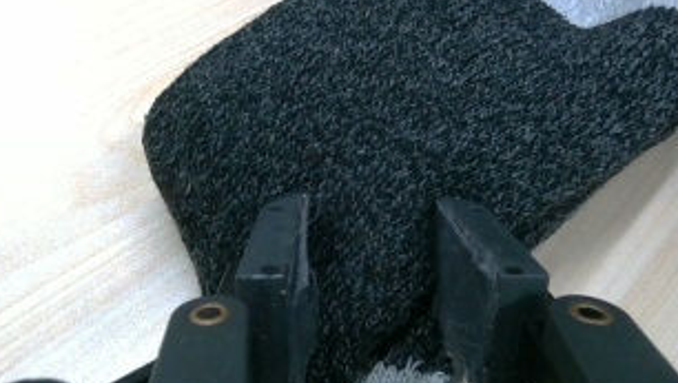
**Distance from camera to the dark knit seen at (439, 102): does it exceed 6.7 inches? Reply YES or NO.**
NO

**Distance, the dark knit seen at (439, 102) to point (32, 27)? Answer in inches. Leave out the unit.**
5.9

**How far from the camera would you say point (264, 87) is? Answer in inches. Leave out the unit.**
4.5

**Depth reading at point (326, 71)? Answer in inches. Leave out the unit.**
4.7

